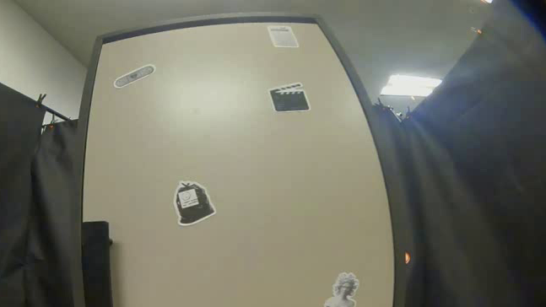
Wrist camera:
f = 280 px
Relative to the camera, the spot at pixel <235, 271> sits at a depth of 25.3 cm.
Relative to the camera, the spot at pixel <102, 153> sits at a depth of 29.7 cm.
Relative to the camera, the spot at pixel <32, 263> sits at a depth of 63.8 cm.
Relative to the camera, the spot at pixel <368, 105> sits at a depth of 33.8 cm.
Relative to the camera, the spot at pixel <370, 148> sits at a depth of 31.6 cm.
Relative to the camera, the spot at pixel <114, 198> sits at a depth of 27.4 cm.
